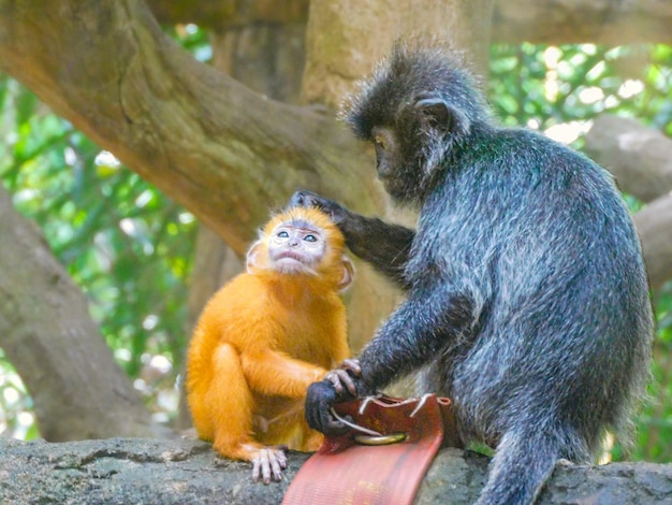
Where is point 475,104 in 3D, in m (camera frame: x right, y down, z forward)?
(0.54, -0.57, 7.40)

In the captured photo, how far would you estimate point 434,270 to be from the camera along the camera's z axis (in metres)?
6.59

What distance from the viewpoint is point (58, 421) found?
10.1 metres

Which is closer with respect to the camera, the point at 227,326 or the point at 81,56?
the point at 227,326

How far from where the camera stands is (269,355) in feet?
21.2

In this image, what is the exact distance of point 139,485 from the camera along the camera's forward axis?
6.10 m

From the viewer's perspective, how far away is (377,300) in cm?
955

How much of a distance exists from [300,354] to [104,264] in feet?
38.5

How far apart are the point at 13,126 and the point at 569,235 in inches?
409

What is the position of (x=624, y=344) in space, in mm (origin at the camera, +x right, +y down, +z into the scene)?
(942, 300, 6277)

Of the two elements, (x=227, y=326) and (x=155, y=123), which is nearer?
(x=227, y=326)

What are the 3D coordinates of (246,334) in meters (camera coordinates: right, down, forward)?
(-0.30, 0.28, 6.48)

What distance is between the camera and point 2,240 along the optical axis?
10.1 metres

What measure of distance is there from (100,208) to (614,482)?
27.0ft

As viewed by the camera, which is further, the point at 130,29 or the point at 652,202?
the point at 652,202

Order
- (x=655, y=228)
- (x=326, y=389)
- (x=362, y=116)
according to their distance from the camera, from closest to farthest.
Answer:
1. (x=326, y=389)
2. (x=362, y=116)
3. (x=655, y=228)

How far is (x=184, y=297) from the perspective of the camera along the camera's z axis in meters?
14.4

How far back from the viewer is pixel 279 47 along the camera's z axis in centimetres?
1173

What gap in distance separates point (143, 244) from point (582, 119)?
11.3ft

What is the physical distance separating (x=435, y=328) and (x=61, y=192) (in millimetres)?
8109

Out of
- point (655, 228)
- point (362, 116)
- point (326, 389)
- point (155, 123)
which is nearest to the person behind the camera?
point (326, 389)

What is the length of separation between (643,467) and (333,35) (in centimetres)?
480

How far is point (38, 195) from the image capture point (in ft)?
51.9
